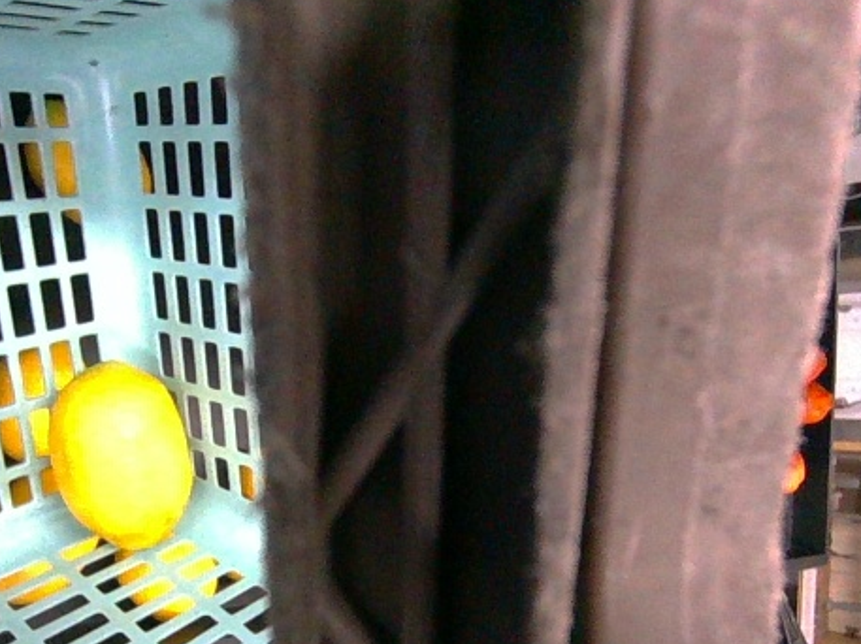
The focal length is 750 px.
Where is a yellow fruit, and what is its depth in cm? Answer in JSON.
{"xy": [117, 439], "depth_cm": 31.3}
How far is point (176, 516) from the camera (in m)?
0.340
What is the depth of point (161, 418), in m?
0.326
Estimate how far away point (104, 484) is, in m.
0.315
